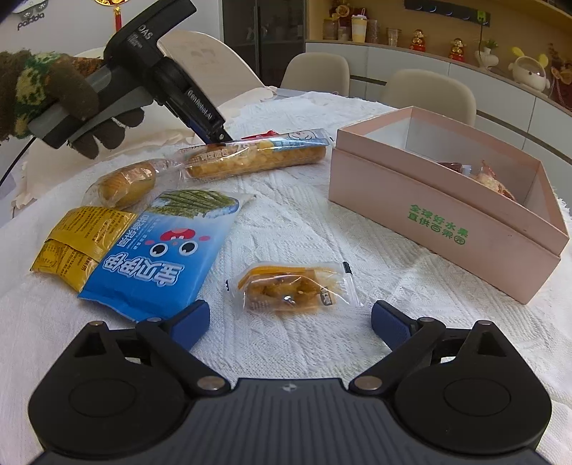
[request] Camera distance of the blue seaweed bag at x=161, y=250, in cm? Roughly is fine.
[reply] ~16 cm.
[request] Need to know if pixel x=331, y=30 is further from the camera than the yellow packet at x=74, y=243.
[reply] Yes.
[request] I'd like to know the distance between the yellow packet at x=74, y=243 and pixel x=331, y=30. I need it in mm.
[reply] ~1715 mm.
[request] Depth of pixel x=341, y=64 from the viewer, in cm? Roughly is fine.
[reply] ~111 cm.
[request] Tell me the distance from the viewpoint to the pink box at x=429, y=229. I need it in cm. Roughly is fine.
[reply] ~18 cm.
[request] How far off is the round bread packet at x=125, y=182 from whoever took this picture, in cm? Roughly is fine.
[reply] ~20 cm.
